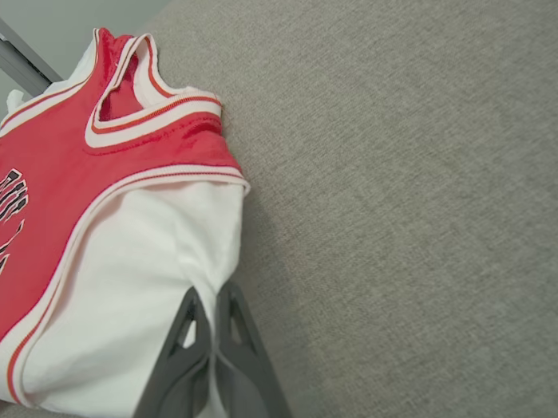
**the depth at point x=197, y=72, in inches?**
The camera is 10.1 in from point x=197, y=72.

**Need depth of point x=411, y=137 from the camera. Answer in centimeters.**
15.6 cm or so.

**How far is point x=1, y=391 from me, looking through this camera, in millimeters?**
Depth: 133 mm.

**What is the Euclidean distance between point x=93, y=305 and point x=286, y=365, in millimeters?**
Just about 71 mm.

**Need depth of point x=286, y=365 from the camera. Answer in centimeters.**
Looks like 13.0 cm.

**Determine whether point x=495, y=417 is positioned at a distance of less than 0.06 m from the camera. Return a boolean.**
false

